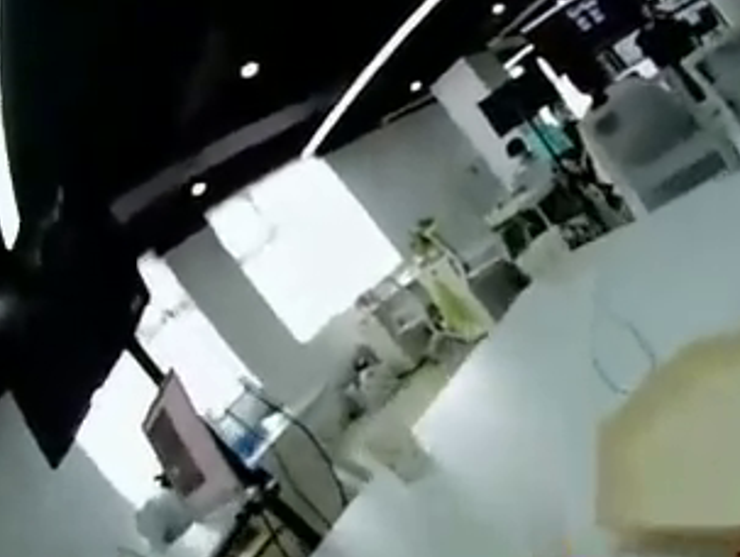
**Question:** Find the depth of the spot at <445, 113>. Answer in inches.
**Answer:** approx. 233.7 in

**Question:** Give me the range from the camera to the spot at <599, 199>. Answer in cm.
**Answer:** approx. 389.8 cm

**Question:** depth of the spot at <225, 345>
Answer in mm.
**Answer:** approx. 4766 mm

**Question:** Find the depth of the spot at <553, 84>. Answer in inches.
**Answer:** approx. 141.6 in

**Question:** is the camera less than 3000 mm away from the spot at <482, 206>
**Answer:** no

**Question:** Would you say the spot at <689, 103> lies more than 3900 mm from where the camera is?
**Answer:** no

